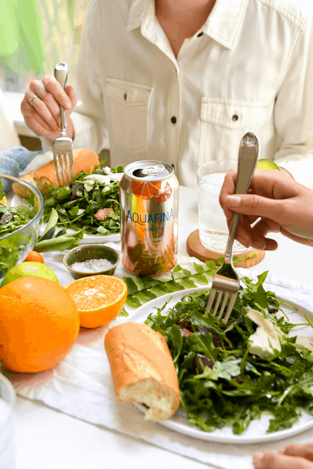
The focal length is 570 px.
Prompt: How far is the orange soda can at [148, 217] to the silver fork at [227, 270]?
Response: 10.4 cm.

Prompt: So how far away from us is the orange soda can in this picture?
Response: 61.1 cm.

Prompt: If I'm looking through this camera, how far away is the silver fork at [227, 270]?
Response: 57.3 cm.

